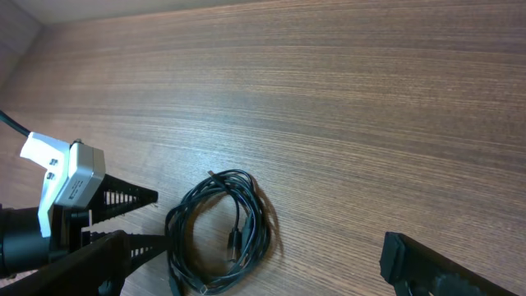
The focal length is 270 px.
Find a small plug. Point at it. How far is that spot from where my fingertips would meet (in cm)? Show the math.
Where the fingertips would meet: at (259, 245), depth: about 9.5 cm
Small plug: at (234, 237), depth: about 27.9 cm
Ahead = object depth - fingertip depth = 27.9 - 9.5 = 18.4 cm
Right of the fingertips: about -2.7 cm
Down from the fingertips: about 5.9 cm
Straight-line distance = sqrt(ahead^2 + right^2 + down^2) = sqrt(18.4^2 + (-2.7)^2 + 5.9^2) = 19.5 cm
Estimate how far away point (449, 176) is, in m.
0.251
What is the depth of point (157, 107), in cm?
44.4
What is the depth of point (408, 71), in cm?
30.6
